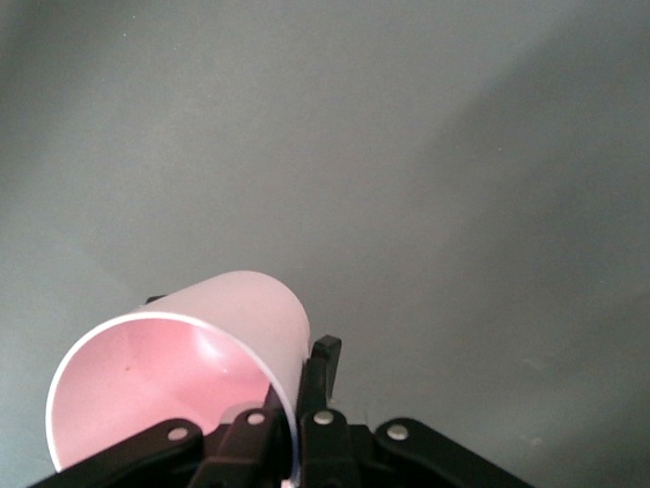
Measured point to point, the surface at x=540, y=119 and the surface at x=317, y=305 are 0.348 m apart.
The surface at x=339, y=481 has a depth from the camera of 0.090 m.
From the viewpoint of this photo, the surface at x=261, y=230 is 0.564 m away.
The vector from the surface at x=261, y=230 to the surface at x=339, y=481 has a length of 0.486 m.
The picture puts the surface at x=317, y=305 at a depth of 0.606 m.
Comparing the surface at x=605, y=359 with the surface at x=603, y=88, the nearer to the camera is the surface at x=603, y=88.
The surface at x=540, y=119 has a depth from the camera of 0.462 m.
